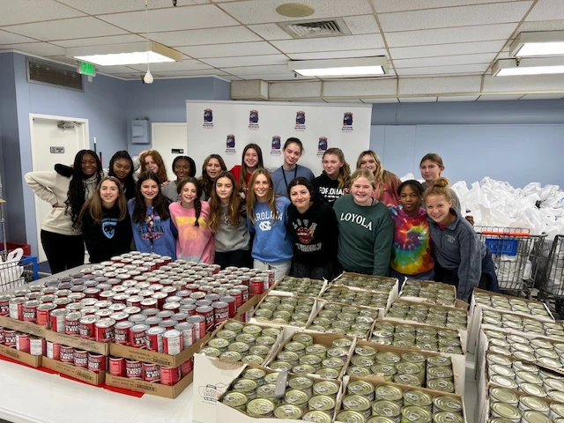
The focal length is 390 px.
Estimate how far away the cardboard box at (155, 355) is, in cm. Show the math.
Edges: (108, 348), (208, 338)
Physical size ≈ 39.3 cm
Size in the image = √((208 - 108)² + (348 - 338)²) = 100 px
Depth = focal length × physical size / size in the image = 390 × 39.3 / 100 = 153.3 cm
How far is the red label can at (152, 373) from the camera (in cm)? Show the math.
Edges: (151, 363), (151, 382)
Physical size ≈ 7.2 cm
Size in the image = 382 - 363 = 19 px
Depth = focal length × physical size / size in the image = 390 × 7.2 / 19 = 147.8 cm
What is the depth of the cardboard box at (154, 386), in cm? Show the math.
Edges: (105, 383), (192, 380)
Physical size ≈ 34.1 cm
Size in the image = √((192 - 105)² + (383 - 380)²) = 87 px
Depth = focal length × physical size / size in the image = 390 × 34.1 / 87 = 152.9 cm
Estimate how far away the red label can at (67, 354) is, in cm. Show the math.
Edges: (66, 345), (66, 362)
Physical size ≈ 7.1 cm
Size in the image = 362 - 345 = 17 px
Depth = focal length × physical size / size in the image = 390 × 7.1 / 17 = 162.9 cm
